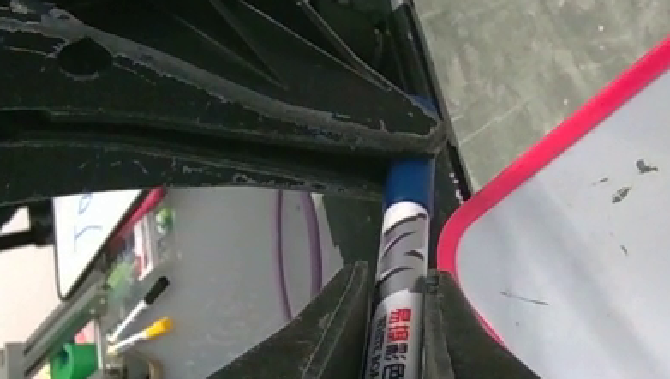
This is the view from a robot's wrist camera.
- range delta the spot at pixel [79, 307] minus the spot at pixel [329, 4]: 389 mm
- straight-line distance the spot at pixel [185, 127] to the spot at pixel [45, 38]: 32 mm
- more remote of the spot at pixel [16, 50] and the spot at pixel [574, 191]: the spot at pixel [574, 191]
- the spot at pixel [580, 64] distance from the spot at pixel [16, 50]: 334 mm
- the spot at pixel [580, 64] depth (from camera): 403 mm
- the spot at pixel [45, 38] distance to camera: 134 mm
